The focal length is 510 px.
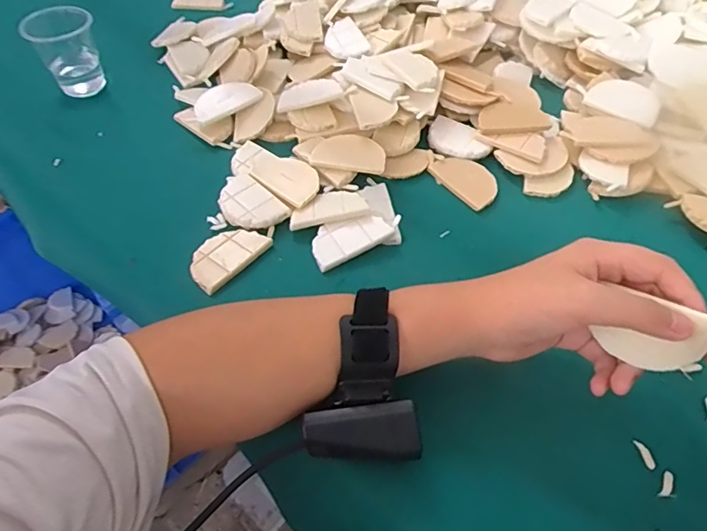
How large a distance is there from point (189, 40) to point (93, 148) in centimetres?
19.5

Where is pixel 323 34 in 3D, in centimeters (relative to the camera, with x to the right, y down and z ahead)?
(-3.4, -26.5, 58.5)

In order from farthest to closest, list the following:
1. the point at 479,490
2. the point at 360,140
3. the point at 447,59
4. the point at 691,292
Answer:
the point at 447,59 → the point at 360,140 → the point at 479,490 → the point at 691,292

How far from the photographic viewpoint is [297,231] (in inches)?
17.01

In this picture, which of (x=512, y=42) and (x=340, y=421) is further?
(x=512, y=42)

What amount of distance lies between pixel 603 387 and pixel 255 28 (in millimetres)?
526

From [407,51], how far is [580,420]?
1.286 feet

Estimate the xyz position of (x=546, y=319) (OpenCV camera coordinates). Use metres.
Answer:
(0.110, 0.031, 0.291)

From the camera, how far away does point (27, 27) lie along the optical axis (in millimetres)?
506

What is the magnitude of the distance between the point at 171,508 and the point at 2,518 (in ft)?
2.919

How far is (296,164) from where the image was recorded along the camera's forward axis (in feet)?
1.571

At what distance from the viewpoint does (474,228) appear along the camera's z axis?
17.86 inches

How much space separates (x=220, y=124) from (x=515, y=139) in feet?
0.954

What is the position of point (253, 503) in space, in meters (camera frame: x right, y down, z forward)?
(-0.191, 0.458, 0.981)

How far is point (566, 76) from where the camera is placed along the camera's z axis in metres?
0.569

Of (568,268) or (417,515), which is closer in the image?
(568,268)

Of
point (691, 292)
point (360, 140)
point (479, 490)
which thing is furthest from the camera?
point (360, 140)

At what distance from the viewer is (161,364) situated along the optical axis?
307 mm

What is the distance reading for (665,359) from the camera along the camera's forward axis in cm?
30.0

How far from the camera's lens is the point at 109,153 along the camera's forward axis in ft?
1.719

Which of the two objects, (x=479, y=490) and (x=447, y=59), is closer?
(x=479, y=490)

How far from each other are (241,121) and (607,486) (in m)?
0.442

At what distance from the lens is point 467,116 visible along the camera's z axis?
20.71 inches
